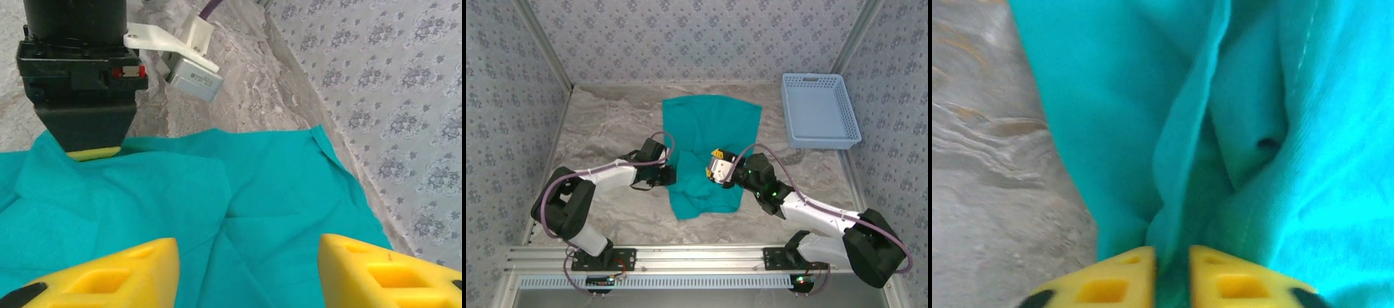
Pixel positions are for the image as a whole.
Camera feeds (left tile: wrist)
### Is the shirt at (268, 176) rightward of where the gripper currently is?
yes

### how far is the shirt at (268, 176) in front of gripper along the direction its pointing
24.8 centimeters

